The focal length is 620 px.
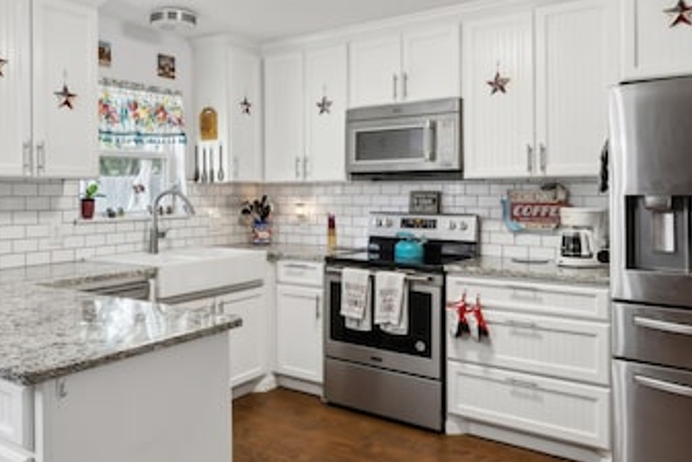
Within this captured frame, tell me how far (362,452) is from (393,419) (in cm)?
48

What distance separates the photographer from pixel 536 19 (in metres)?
3.42

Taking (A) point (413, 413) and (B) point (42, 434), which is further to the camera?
(A) point (413, 413)

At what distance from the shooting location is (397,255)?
3.75 m

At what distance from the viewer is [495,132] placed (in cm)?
359

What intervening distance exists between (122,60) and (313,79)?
4.13 feet

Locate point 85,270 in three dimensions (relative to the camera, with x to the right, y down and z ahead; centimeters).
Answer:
(-132, 20, 301)

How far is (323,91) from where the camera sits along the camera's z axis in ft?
13.5

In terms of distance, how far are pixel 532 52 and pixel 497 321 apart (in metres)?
1.44

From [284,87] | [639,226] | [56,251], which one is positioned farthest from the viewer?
[284,87]

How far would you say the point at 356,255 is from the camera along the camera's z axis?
12.7 ft

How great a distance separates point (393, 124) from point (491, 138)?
59 centimetres

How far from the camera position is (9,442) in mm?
1403

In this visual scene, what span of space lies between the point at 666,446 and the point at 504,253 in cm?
140

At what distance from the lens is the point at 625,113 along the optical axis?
274cm

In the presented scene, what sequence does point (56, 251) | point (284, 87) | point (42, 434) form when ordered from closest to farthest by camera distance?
1. point (42, 434)
2. point (56, 251)
3. point (284, 87)

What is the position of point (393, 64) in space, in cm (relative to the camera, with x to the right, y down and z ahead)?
(28, -104, 387)

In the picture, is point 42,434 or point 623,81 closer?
point 42,434

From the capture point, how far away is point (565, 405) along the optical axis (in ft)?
10.6

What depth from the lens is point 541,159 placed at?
3.47m

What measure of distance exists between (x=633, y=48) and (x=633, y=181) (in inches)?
25.2

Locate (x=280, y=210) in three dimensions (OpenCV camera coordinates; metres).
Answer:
(-0.52, -0.16, 4.75)
